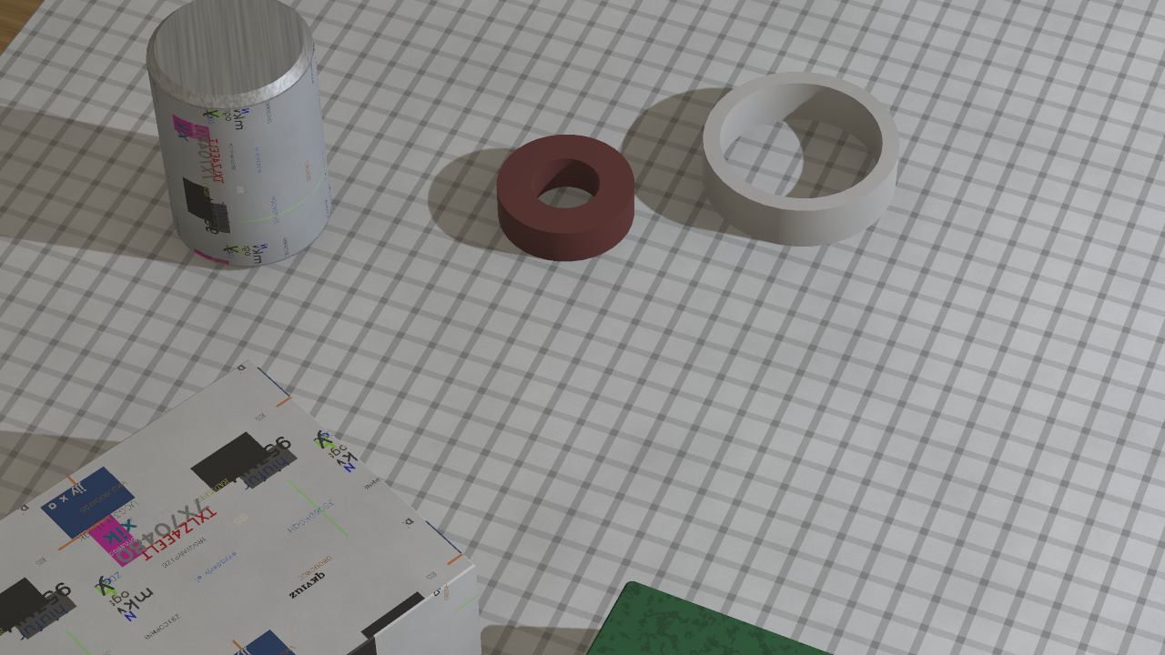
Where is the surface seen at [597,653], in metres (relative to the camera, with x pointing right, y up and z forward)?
(0.006, -0.130, 1.177)

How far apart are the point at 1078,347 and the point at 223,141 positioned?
39.2 centimetres

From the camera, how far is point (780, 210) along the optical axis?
1353mm

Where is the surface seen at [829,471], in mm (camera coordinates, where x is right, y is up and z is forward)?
(107, -62, 1281)

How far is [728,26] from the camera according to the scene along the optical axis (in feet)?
4.816

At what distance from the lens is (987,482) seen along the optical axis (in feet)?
4.188

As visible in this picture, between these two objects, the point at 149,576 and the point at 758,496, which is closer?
the point at 149,576

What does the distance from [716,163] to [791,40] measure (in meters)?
0.118

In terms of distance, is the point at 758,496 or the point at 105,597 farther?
the point at 758,496

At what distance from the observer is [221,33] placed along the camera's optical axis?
1.308 metres

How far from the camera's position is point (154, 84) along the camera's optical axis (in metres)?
1.298

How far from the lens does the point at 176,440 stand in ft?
3.979

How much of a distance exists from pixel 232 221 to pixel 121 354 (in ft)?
0.255

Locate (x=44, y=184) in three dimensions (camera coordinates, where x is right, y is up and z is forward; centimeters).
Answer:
(-25.5, 6.8, 140.2)

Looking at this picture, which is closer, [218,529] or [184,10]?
[218,529]

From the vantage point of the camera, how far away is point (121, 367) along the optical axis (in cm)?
132.6

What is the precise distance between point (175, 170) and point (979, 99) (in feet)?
1.282

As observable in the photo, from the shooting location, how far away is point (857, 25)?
57.79 inches

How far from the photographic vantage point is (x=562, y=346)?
4.366 ft

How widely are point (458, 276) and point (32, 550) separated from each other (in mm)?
269
